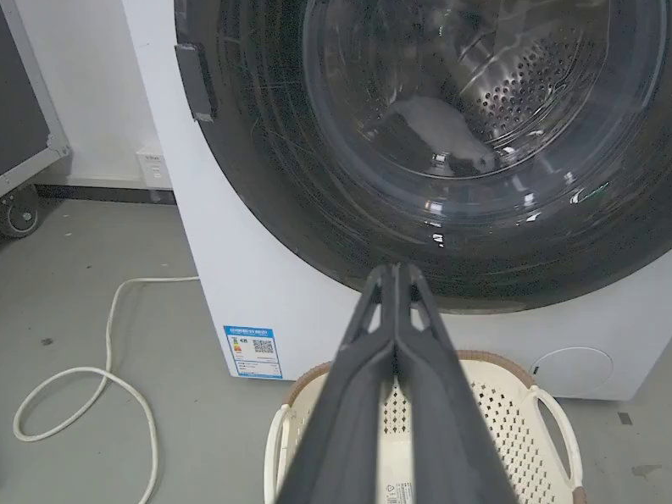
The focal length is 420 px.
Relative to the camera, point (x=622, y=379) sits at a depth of 0.527 metres.
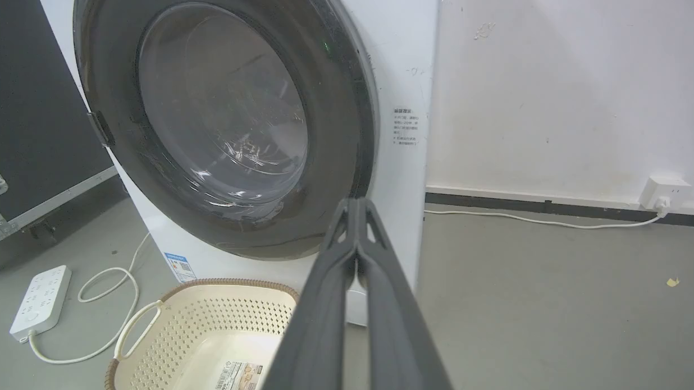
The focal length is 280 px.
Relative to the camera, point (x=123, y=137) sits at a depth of 0.462 metres.
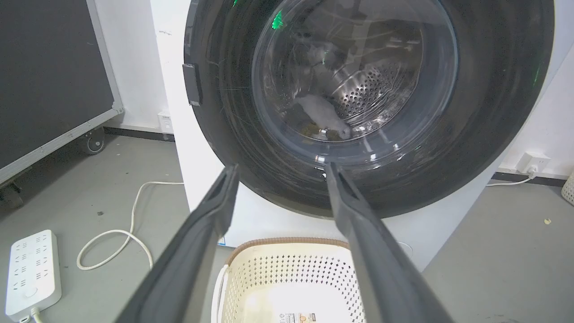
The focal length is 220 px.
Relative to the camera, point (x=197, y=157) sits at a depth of 0.441 metres.
